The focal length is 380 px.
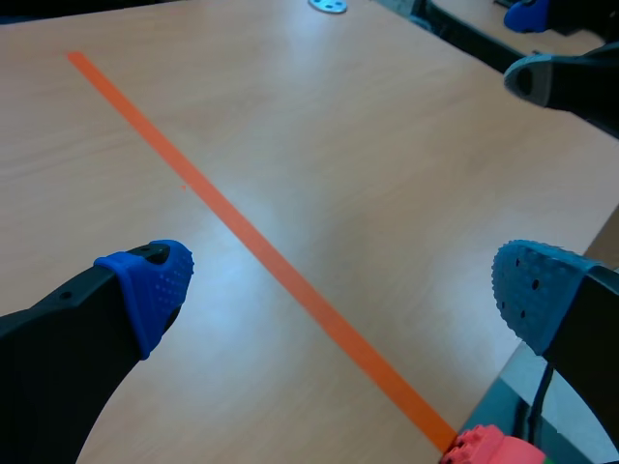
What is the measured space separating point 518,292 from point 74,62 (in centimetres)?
56.2

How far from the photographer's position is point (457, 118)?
552 mm

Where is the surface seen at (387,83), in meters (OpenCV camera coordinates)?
(0.114, -0.239, 0.578)

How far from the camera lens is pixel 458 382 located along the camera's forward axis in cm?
30.0

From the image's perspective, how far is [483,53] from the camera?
0.79 meters

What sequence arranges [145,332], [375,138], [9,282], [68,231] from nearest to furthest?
[145,332]
[9,282]
[68,231]
[375,138]

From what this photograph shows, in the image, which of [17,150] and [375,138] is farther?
[375,138]

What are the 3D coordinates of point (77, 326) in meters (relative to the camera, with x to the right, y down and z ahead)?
(-0.045, 0.017, 0.072)

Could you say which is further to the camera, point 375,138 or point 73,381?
point 375,138

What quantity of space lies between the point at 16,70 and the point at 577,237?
682 mm

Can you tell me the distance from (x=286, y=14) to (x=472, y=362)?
2.080 feet

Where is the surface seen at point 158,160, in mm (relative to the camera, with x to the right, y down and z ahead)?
(-159, -81, 390)

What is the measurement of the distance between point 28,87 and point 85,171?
158mm

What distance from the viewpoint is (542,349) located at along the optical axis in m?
0.09

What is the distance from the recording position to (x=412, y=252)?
37.5cm

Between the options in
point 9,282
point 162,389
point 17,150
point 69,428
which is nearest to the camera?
point 69,428

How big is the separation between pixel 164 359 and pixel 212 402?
0.05 metres

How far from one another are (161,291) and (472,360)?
29.0 centimetres

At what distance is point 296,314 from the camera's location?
1.020ft

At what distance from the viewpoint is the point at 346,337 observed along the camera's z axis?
1.004 ft

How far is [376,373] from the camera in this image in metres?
0.29

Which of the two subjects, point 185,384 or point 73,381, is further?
point 185,384

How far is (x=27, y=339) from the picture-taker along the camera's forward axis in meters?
0.06
